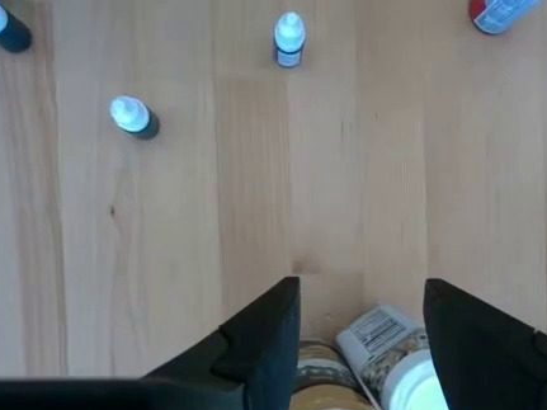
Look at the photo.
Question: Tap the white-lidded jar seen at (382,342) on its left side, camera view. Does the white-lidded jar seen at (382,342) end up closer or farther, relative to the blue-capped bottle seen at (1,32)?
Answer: Farther.

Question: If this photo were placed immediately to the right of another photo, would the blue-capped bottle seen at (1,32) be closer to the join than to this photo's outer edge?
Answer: Yes.

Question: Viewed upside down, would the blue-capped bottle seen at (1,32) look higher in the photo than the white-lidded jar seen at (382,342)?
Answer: No.

